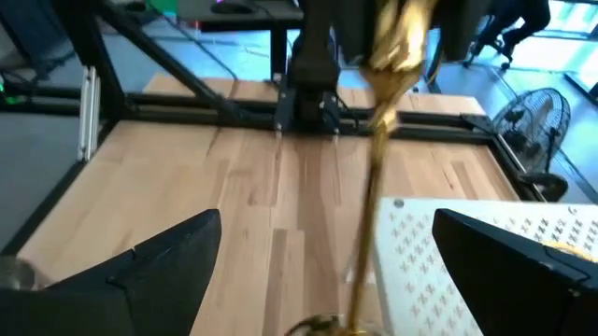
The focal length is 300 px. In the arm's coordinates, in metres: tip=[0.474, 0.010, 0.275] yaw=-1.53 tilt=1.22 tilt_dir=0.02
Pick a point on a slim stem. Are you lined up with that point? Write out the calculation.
Slim stem: pixel (375, 195)
Spot straight below the gripper: below the picture
Offset right in the picture ≈ 0.013 m
Offset up in the picture ≈ 0.001 m
Picture right, in the arm's axes = (cos(yaw), sin(yaw)) = (cos(-1.53), sin(-1.53)) = (0.041, -0.999)
Picture up, in the arm's axes = (-sin(yaw), cos(yaw)) = (0.999, 0.041)
Move = offset right × picture right + offset up × picture up = 0.013 × (0.041, -0.999) + 0.001 × (0.999, 0.041) = (0.002, -0.013) m
New position = tip + move = (0.474, 0.010) + (0.002, -0.013) = (0.476, -0.003) m
Distance to move = √(0.002² + (-0.013)²) = 0.013 m
Lined up (within 0.02 m)? 0.013 < 0.02, so yes
